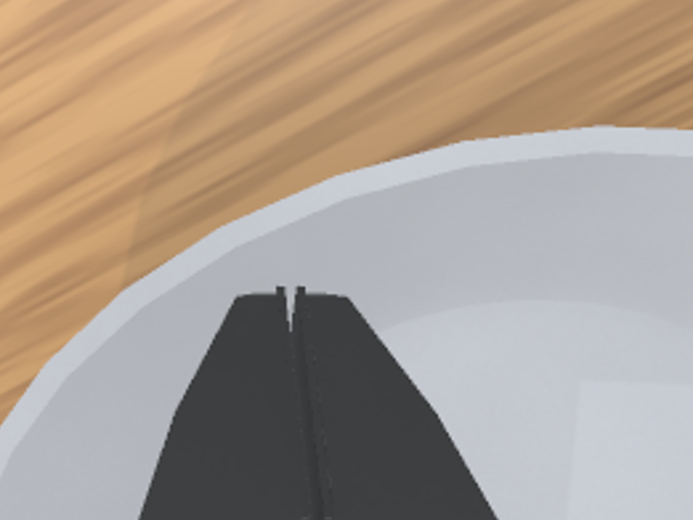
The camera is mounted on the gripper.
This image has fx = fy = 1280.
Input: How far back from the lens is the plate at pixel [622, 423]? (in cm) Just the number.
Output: 18
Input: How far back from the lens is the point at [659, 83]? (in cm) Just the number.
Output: 16
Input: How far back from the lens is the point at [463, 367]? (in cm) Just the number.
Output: 18
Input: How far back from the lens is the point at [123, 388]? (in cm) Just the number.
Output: 16
